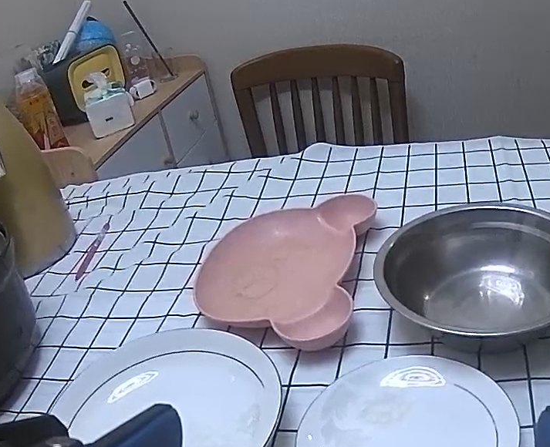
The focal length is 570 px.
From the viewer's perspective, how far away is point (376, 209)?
23.68 inches

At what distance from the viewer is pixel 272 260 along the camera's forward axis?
60.7 cm

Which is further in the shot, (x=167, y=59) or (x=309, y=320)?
(x=167, y=59)

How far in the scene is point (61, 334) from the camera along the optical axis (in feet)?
1.921

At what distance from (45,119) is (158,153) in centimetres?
27.1

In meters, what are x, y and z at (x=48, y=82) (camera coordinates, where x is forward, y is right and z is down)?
(1.172, -0.503, -0.314)

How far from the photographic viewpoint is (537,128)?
1.326 metres

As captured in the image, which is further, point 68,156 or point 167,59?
point 167,59

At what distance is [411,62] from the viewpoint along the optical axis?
1326 millimetres

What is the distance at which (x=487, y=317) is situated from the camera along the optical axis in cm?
46.0

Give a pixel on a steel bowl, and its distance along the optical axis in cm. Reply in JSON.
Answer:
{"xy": [487, 277], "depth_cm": 50.5}

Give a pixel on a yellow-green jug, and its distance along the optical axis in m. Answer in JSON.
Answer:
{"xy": [5, 184], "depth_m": 0.670}

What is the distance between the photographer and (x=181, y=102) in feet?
4.285

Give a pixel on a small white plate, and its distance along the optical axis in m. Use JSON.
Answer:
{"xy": [413, 438], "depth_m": 0.366}

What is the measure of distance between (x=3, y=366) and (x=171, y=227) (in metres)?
0.294

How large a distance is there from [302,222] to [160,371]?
0.239 m

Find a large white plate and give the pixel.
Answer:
(190, 408)

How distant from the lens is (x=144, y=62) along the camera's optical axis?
1381 millimetres

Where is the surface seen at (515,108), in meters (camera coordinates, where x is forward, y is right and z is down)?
(1.317, 0.585, -0.296)

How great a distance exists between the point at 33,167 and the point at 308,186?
0.365 m

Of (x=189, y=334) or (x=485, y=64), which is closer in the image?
(x=189, y=334)

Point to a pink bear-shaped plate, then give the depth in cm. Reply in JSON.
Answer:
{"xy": [282, 269], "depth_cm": 59.3}
